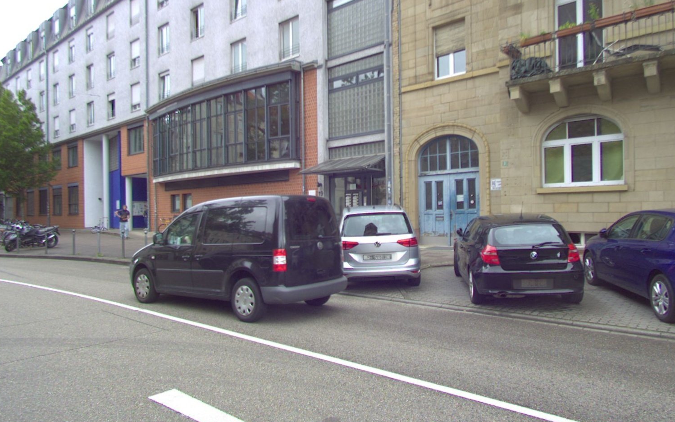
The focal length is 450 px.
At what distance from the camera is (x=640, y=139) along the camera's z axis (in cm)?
1103

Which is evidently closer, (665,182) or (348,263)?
(348,263)

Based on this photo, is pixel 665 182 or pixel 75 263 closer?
pixel 665 182

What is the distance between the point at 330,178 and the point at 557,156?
8.68 meters

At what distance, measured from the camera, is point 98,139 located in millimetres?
33915

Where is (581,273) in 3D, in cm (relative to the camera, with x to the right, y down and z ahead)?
(364, 90, 674)

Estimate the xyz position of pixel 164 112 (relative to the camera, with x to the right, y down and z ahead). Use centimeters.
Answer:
(-957, -527, 2483)

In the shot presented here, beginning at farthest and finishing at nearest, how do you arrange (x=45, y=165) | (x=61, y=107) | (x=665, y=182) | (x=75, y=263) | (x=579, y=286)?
(x=61, y=107) → (x=45, y=165) → (x=75, y=263) → (x=665, y=182) → (x=579, y=286)

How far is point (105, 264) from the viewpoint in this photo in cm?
1553

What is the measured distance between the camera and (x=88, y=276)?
12.3m

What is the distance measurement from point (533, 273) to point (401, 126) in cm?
1002

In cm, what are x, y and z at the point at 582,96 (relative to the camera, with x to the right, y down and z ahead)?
(648, -294, 1186)

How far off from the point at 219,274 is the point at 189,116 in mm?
20871

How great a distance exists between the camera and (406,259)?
27.9 ft

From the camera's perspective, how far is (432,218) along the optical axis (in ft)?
50.9

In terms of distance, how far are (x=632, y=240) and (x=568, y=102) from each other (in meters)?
6.06

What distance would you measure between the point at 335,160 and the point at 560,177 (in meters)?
8.64

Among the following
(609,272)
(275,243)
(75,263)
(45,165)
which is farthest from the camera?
(45,165)

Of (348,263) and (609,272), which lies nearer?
(348,263)

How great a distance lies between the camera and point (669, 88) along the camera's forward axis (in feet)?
35.0

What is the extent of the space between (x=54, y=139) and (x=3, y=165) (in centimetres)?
810

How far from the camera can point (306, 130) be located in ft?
62.3

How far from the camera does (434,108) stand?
49.6 feet
